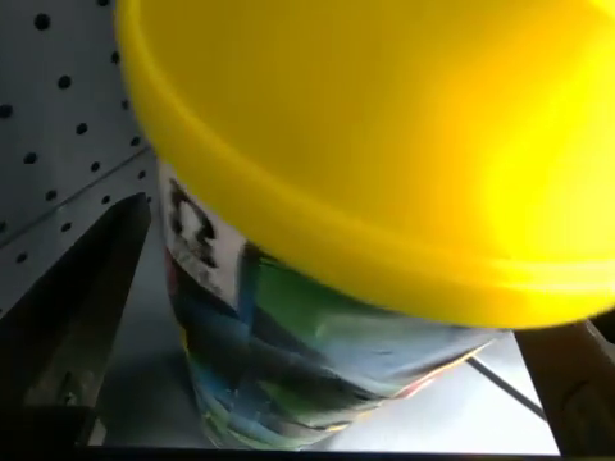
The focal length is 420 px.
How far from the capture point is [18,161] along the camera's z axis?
6.22 inches

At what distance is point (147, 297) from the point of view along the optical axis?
0.22 meters

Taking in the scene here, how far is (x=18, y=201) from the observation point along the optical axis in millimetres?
167

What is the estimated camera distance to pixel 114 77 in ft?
0.57

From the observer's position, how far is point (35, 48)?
139 millimetres

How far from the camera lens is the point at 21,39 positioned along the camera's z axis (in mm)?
133

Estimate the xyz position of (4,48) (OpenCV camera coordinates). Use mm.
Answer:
(-100, -60, 130)

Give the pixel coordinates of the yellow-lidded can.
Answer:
(383, 167)

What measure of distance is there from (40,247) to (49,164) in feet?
0.14

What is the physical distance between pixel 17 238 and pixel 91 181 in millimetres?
41

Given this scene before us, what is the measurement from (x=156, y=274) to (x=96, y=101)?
0.10 m

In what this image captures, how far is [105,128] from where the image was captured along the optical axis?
0.604ft

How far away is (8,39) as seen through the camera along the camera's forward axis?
0.427ft

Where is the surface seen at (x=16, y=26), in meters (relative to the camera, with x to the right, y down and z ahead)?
(-0.095, -0.067, 0.130)
